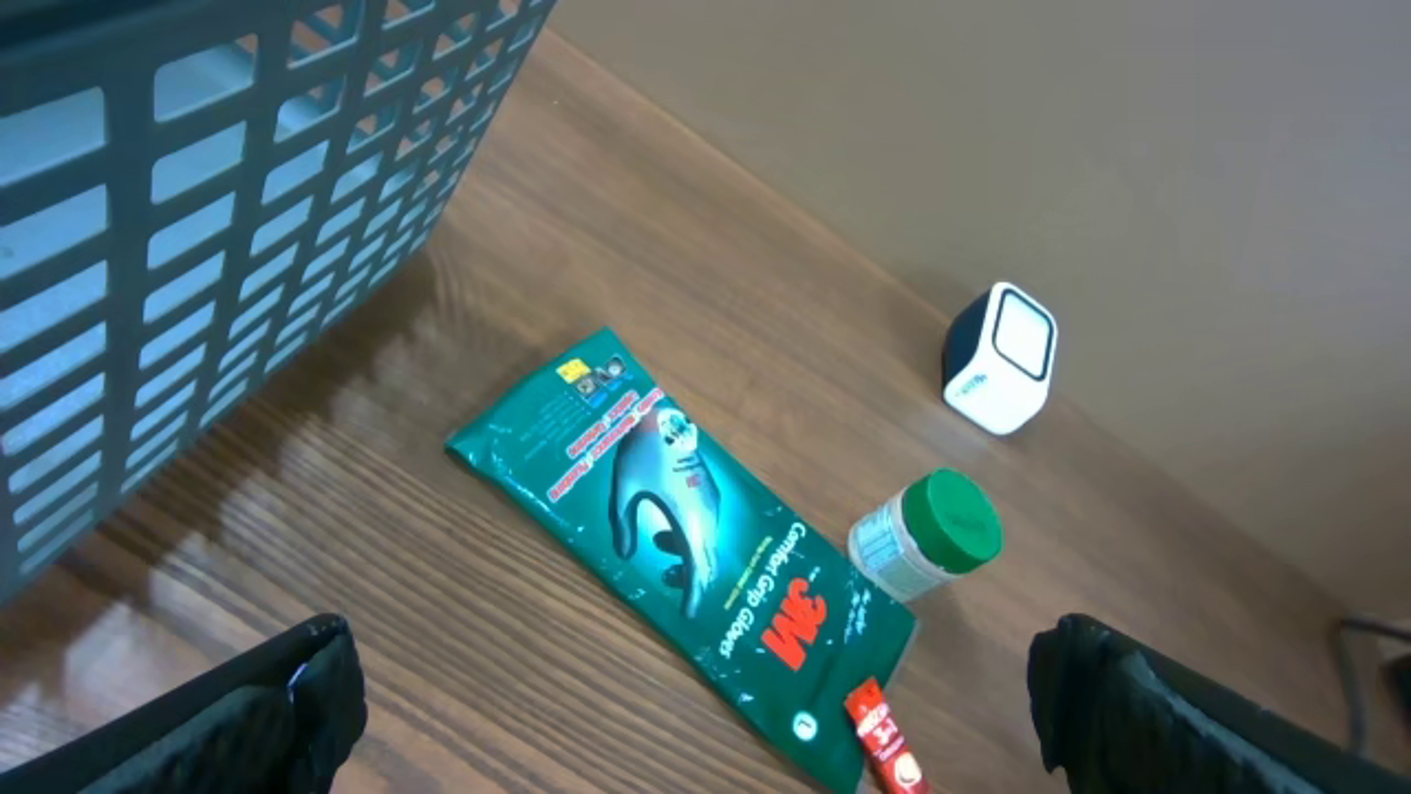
### Is it wrong to say the bottle near column 929, row 537 isn't to the left of the grey grid?
no

### Should the operator aim the camera further left or right to push the grey grid out of the frame sooner?
right

### If the two objects were slid sideways until they lined up along the camera's line of sight, which would block the other from view, the bottle near column 929, row 537 or the grey grid?
the grey grid

